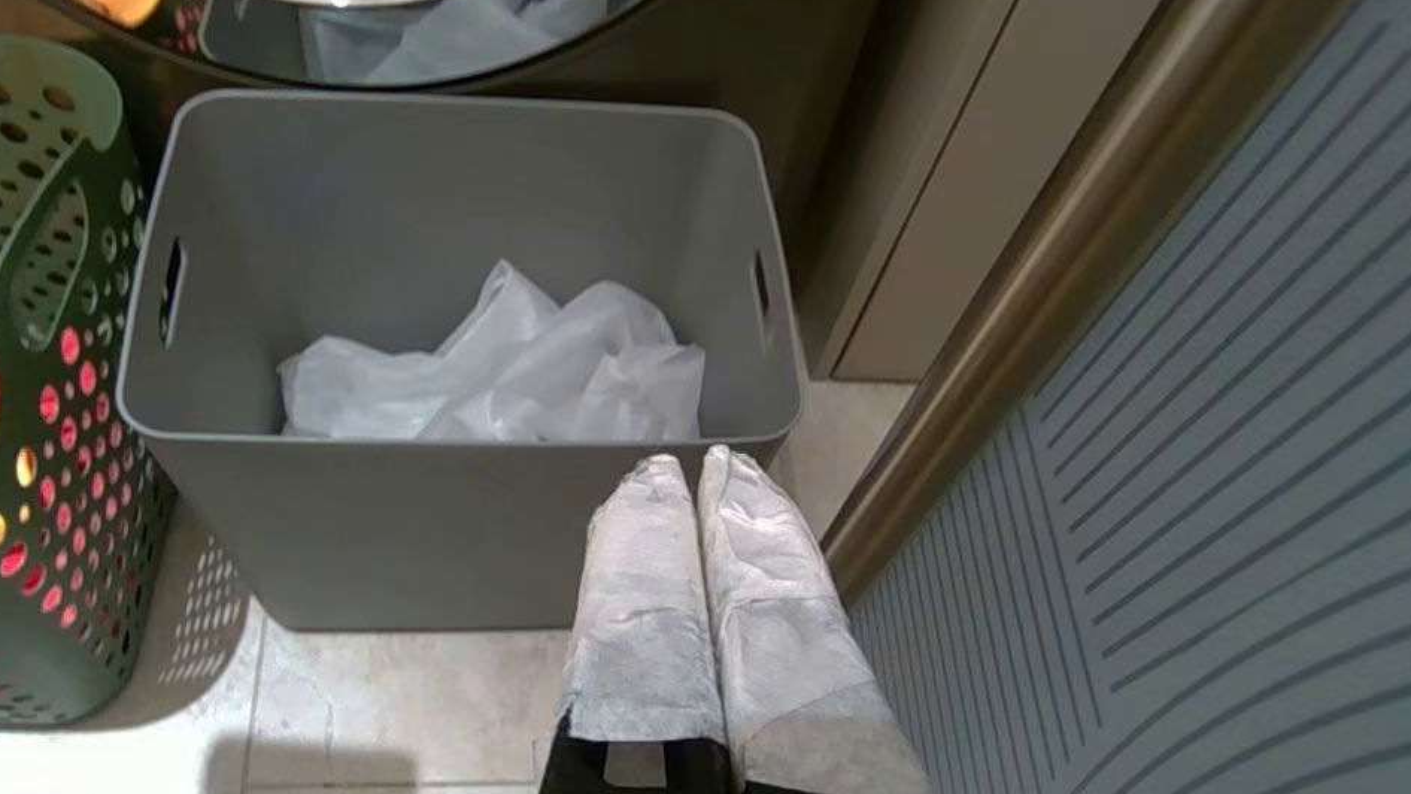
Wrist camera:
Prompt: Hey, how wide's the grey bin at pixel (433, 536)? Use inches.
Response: 14.4in wide.

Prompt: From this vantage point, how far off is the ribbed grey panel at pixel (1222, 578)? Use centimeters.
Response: That's 26.6cm.

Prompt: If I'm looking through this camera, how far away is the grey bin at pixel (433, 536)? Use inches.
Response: Somewhere near 23.1in.

